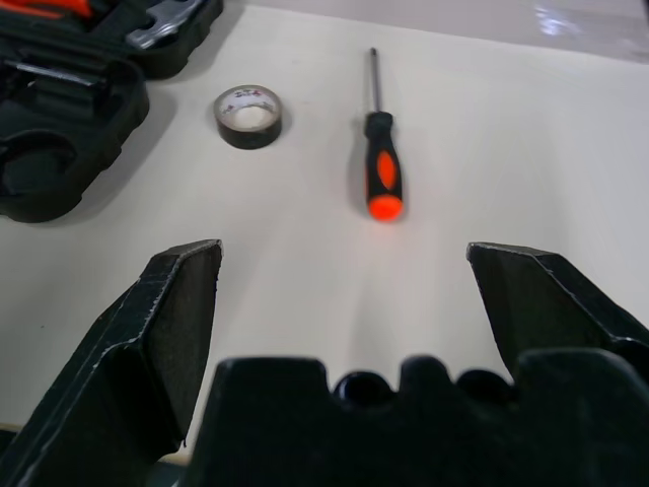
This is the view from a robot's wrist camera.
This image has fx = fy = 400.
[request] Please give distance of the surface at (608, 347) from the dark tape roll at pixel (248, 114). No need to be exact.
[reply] 277 mm
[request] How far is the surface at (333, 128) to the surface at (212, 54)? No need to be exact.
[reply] 121 mm
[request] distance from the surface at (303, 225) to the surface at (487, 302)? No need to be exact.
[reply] 170 mm
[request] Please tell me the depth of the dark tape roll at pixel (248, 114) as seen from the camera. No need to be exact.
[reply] 294 mm
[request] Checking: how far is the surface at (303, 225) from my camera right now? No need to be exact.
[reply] 256 mm
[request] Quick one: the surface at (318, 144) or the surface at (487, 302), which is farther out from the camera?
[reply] The surface at (318, 144)
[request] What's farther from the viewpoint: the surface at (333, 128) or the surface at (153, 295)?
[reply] The surface at (333, 128)
